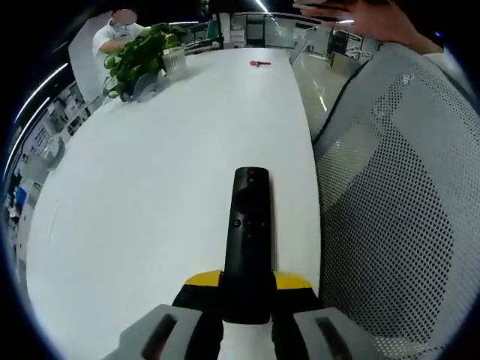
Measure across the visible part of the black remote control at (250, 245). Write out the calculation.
True span ≈ 3.6 cm
Edges: (226, 245), (271, 245)
Span in the image = 271 - 226 = 45 px
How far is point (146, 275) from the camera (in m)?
0.129
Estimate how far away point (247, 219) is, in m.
0.131
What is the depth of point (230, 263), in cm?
11.5
